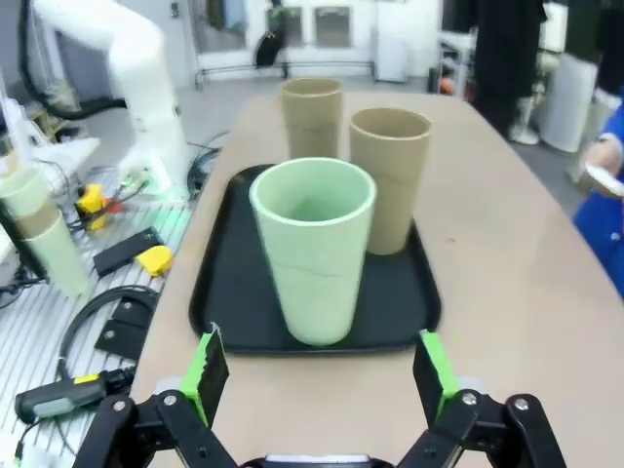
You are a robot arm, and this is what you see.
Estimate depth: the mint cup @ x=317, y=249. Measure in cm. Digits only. 23.3
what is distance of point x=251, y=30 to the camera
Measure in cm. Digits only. 340.8
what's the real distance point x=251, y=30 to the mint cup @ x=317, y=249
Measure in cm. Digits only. 405.8
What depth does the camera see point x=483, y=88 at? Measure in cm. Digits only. 193.9
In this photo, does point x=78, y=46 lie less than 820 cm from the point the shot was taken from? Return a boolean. true
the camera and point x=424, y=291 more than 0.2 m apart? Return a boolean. true
